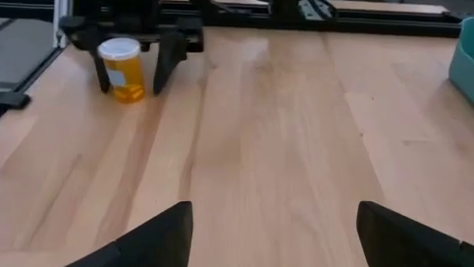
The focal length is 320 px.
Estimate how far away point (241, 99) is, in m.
0.41
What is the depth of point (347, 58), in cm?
51.5
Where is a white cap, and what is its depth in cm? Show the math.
Position in the image: (119, 49)
Edges: (98, 49), (139, 49)
Size in the image = 139 - 98 = 41 px
Physical size: about 4.6 cm
Depth = focal length * physical size / size in the image = 320 * 4.6 / 41 = 35.9 cm
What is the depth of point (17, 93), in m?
0.39
